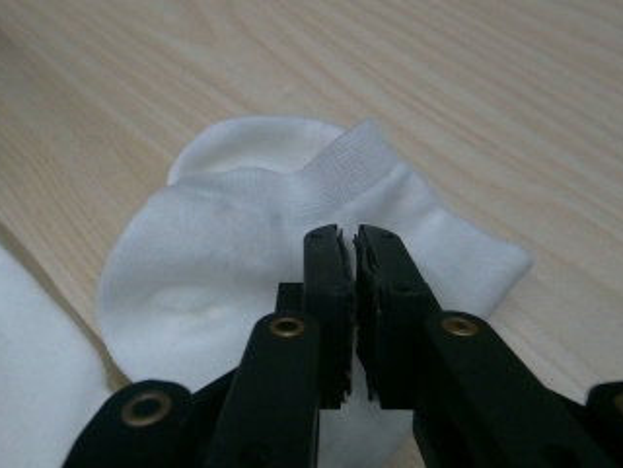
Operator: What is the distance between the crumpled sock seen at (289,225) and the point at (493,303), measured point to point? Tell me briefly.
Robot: Around 5.3 cm.
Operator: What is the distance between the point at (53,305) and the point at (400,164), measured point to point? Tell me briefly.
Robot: Around 10.4 cm.
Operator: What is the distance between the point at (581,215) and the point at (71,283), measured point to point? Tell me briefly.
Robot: Around 16.0 cm.
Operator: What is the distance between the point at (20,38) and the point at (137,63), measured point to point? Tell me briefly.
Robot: Around 5.3 cm.
